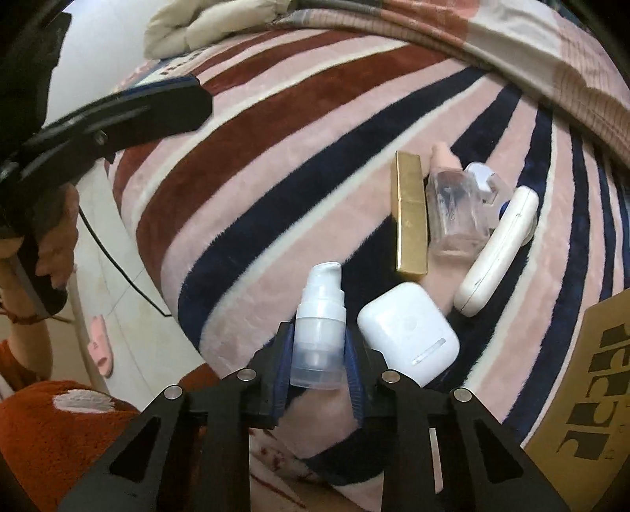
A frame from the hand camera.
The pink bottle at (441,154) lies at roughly 0.139 m from the camera.
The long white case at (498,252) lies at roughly 0.095 m from the camera.
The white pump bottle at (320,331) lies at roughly 0.107 m from the camera.
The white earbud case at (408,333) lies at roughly 0.103 m from the camera.
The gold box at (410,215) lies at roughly 0.128 m from the camera.
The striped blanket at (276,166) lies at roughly 0.165 m from the camera.
